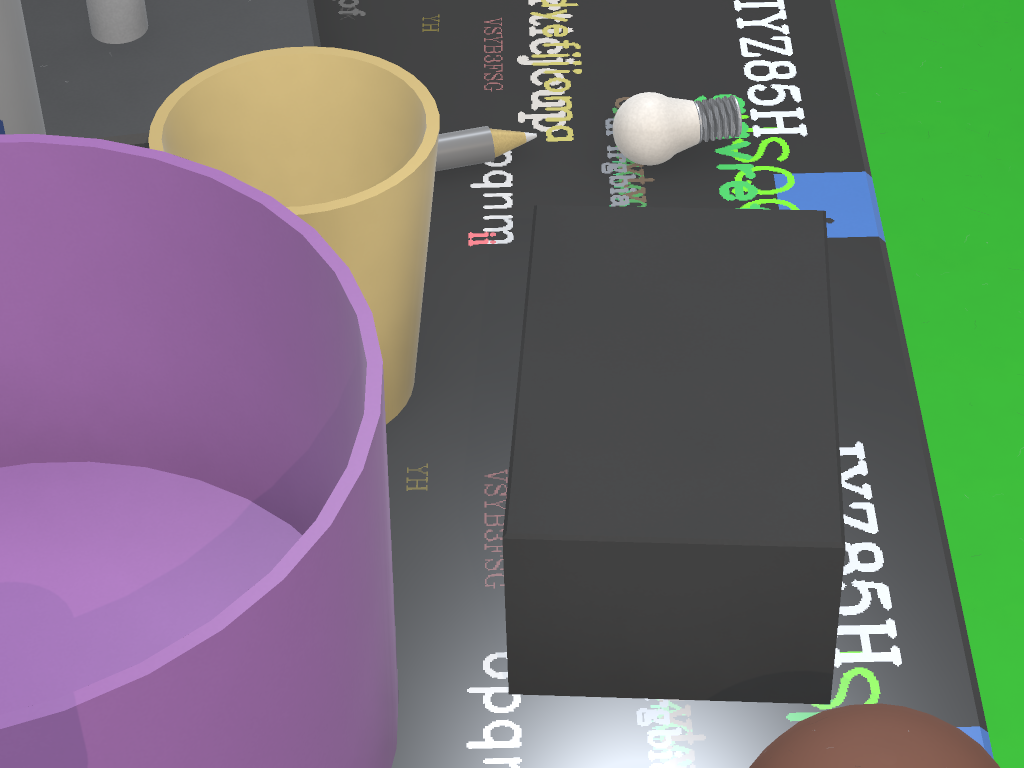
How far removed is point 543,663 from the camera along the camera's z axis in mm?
496

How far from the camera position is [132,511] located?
0.544 meters

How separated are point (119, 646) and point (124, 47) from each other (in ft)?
0.728

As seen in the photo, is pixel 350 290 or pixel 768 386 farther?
pixel 768 386

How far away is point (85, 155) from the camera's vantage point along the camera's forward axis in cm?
49.9

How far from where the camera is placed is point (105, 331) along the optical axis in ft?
1.738

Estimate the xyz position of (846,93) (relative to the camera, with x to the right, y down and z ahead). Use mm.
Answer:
(96, -83, 670)

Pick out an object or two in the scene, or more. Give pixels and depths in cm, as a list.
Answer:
- bulb (671, 125): 63.4 cm

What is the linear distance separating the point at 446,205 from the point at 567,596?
0.181 metres

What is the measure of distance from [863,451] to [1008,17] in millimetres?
1904

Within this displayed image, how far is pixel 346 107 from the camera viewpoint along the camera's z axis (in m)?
0.560

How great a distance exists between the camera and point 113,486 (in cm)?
55.0

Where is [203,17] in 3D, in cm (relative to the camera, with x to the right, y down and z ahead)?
(-9.0, -10.6, 68.2)

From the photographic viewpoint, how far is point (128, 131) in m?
0.640

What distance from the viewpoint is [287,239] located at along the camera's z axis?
478 millimetres

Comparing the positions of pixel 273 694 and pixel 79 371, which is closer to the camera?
pixel 273 694

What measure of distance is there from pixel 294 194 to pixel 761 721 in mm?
176

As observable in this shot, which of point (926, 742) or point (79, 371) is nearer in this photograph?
point (926, 742)
